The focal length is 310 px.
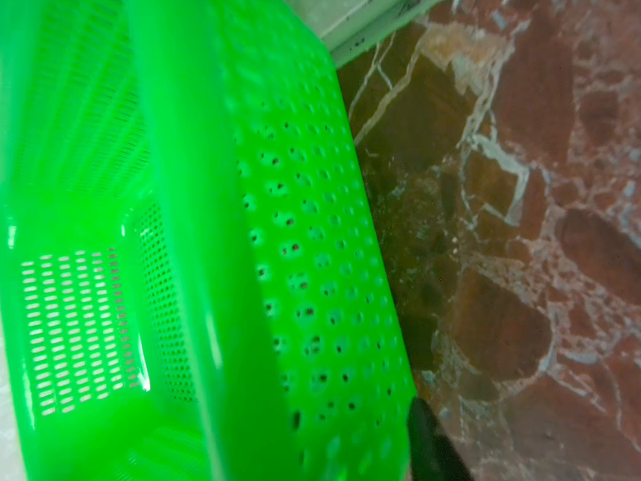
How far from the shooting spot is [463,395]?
11.8 cm

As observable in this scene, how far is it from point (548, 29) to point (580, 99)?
23 millimetres

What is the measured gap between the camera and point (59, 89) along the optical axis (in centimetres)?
17.2

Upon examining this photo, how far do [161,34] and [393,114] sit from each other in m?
0.09

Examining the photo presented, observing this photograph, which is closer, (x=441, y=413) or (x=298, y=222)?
(x=298, y=222)

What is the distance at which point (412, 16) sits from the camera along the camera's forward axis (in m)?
0.12

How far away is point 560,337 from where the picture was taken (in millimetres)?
93

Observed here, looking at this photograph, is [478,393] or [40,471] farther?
[40,471]

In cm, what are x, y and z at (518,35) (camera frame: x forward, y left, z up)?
(9.4, -6.5, 6.3)

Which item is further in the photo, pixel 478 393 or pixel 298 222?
pixel 478 393

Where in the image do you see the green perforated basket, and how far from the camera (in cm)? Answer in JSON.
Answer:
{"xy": [305, 243], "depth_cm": 8.7}

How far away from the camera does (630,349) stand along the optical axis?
0.08 m

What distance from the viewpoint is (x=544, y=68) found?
0.09 m

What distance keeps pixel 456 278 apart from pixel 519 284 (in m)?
0.02

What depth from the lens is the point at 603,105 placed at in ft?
0.27

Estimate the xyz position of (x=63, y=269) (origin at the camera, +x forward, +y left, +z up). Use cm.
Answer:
(31.0, 23.1, -2.4)

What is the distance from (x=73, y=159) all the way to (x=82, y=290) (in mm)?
137

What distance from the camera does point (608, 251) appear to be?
0.08 meters
